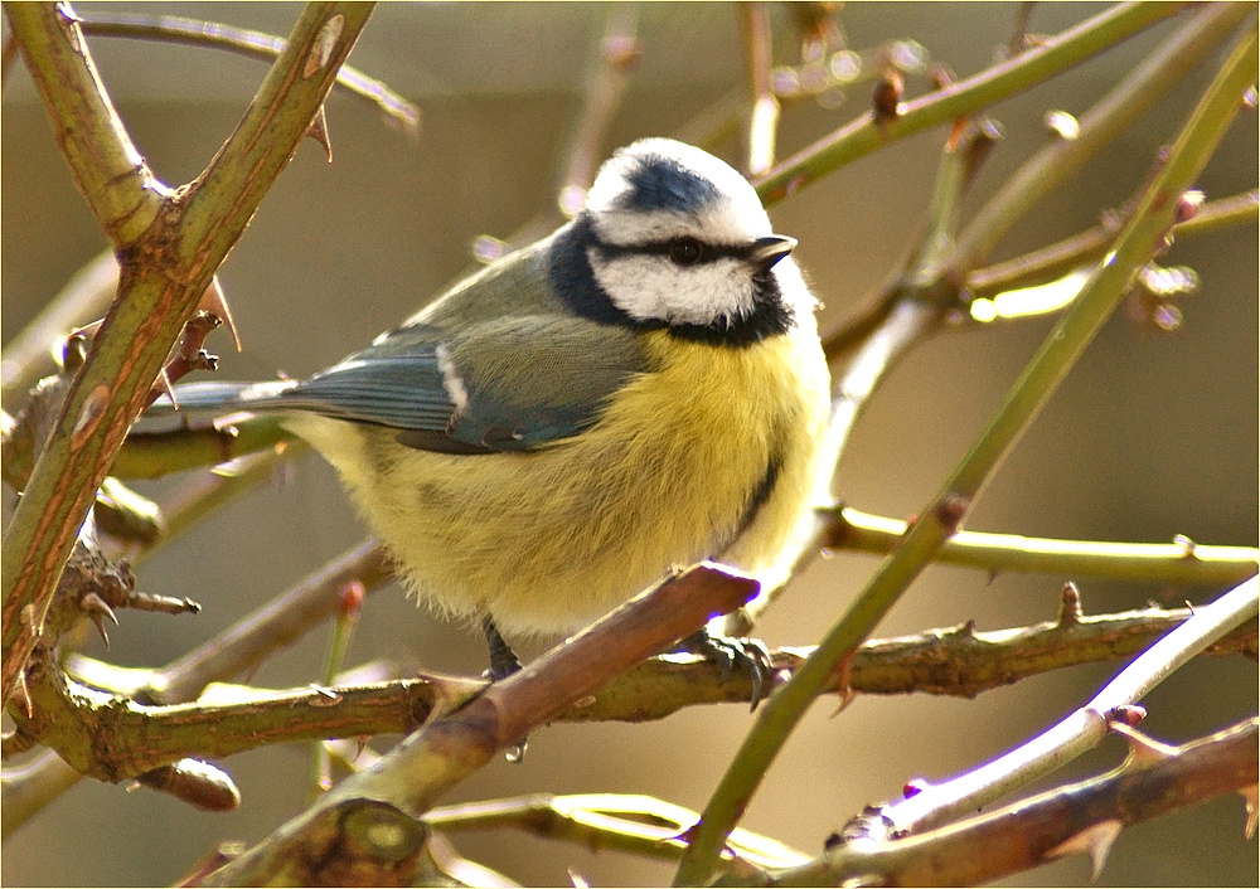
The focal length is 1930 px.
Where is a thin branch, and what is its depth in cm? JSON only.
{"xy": [633, 695], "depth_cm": 26.8}
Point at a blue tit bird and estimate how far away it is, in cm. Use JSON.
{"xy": [585, 406], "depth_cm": 32.4}
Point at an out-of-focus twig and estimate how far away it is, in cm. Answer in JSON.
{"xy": [243, 47], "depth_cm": 25.8}
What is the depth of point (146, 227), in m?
0.20
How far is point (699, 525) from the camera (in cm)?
31.4
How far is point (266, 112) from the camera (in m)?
0.20
